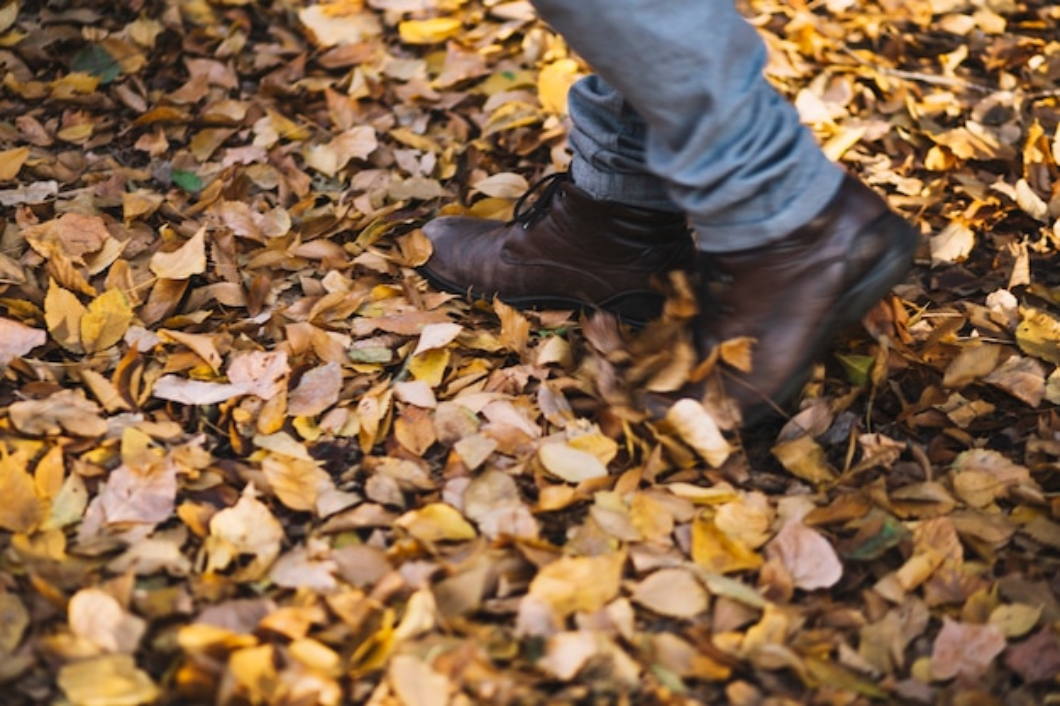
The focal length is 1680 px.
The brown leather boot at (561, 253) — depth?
1.73 metres.

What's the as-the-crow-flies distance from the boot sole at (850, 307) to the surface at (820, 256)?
0.07 metres.

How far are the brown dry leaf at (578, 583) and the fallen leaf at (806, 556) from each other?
0.20 metres.

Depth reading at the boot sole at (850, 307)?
1.53 metres.

